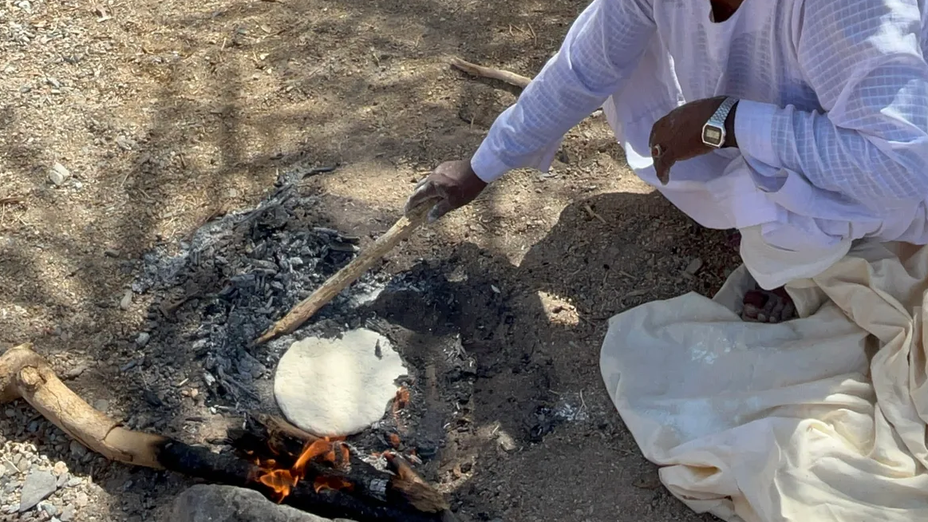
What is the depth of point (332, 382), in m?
2.512
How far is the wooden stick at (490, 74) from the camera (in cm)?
349.0
